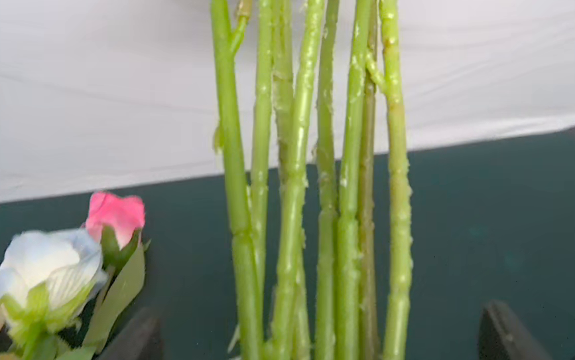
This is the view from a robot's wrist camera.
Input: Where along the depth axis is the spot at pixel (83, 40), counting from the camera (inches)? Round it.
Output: 16
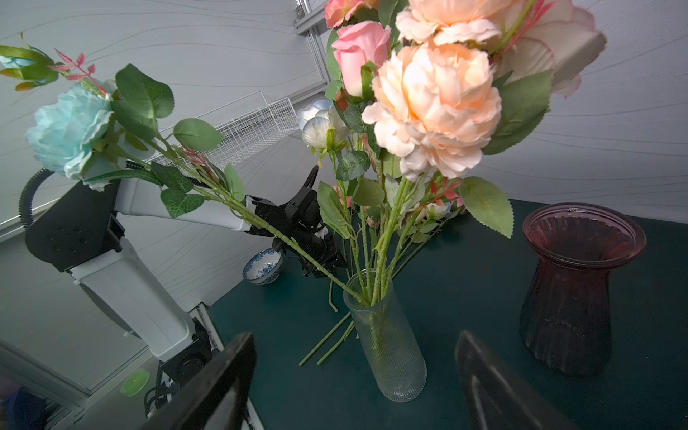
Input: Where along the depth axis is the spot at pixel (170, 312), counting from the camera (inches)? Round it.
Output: 15
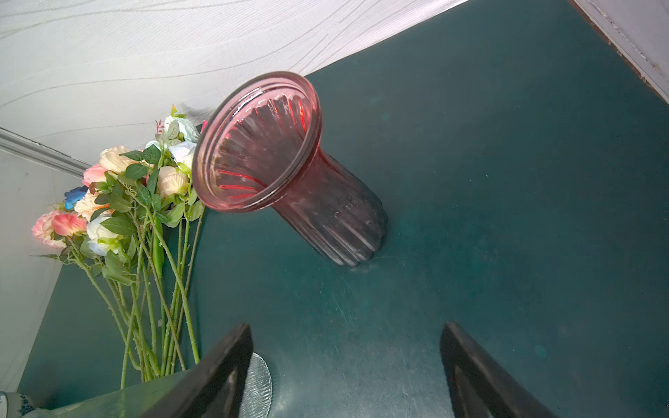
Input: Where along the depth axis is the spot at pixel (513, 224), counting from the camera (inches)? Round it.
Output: 11
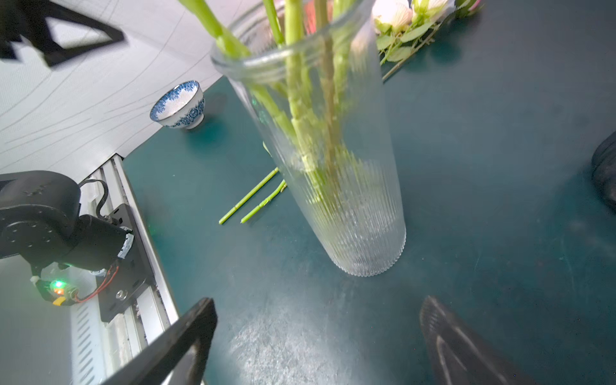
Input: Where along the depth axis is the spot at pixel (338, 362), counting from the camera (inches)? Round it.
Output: 7
